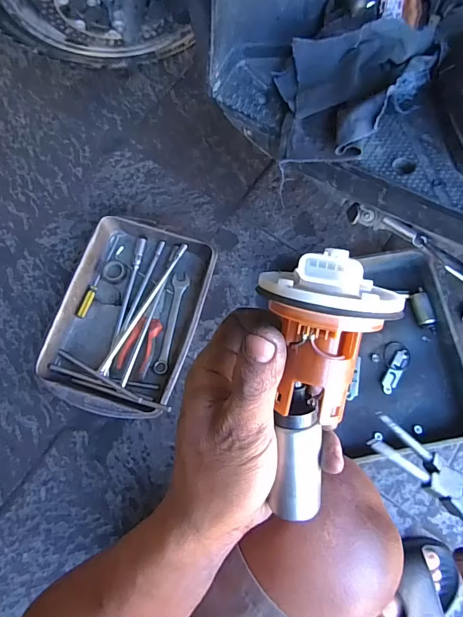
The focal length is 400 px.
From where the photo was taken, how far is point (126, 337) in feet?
2.402

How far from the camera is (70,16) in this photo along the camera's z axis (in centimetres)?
70.9

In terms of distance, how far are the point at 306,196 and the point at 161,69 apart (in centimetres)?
45.7

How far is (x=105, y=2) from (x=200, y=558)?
0.844 meters

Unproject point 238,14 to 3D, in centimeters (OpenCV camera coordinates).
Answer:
(1.0, -38.8, 52.4)

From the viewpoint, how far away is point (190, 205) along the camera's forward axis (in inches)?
32.94

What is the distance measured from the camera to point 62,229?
2.682ft

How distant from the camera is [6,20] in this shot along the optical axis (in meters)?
0.707

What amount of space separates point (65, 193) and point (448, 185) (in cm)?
71.4

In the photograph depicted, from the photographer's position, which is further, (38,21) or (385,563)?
(38,21)

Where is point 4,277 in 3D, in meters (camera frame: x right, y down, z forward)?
(-0.449, -0.061, 0.787)

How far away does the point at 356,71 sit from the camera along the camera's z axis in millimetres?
499

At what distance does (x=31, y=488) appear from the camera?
684 mm

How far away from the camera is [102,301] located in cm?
76.8

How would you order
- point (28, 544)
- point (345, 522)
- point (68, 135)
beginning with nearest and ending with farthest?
point (345, 522) → point (28, 544) → point (68, 135)

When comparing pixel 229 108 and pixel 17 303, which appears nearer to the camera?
pixel 229 108

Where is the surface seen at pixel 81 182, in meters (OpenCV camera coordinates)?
(-0.319, -0.267, 0.843)

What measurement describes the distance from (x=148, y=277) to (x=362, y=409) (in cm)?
46.7

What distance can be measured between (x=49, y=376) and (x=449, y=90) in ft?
2.391

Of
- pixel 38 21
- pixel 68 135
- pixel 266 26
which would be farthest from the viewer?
pixel 68 135

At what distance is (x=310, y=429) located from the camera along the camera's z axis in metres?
0.216

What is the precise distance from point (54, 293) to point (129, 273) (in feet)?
0.494

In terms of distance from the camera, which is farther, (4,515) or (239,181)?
(239,181)
